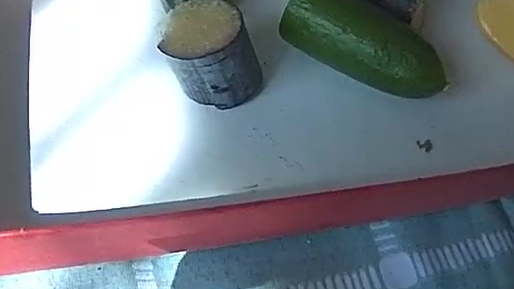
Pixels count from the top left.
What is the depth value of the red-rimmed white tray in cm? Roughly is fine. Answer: Around 27 cm.
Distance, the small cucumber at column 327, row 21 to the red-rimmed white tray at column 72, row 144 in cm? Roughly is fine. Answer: Around 12 cm.
